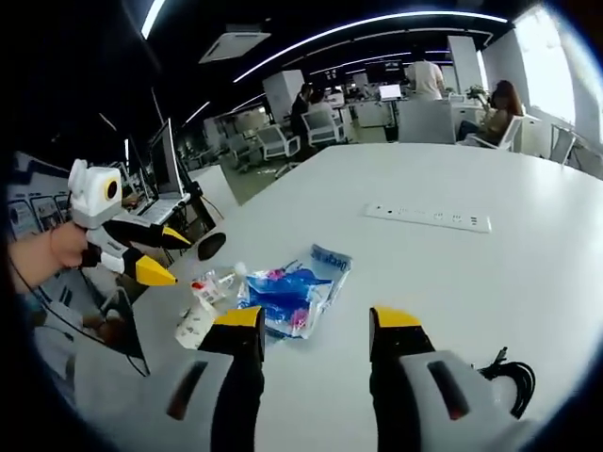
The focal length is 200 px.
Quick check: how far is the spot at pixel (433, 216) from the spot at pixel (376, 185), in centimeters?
Somewhere around 21.4 centimeters.
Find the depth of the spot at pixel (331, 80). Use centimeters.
280.5 centimeters or so.
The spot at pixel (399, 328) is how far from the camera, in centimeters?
The camera is 7.7 centimeters from the spot at pixel (399, 328).
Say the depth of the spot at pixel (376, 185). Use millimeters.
About 542 millimeters from the camera.
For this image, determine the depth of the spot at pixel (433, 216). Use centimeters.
Maybe 36.3 centimeters.
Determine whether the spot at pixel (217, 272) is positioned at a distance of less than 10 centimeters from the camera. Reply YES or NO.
NO
